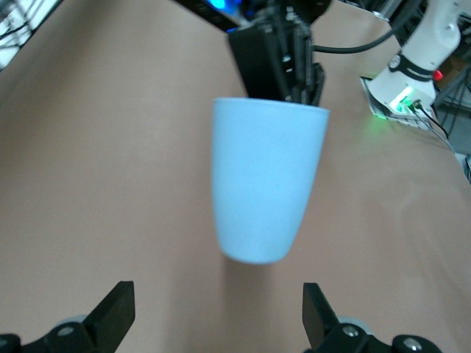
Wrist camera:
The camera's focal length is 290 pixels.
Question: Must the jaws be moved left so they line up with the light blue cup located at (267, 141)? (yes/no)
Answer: No.

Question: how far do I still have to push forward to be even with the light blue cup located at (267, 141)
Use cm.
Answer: 1.4

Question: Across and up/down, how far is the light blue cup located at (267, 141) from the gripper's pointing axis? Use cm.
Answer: 2.8 right / 8.4 up

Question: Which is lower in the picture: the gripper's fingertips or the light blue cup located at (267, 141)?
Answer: The gripper's fingertips.

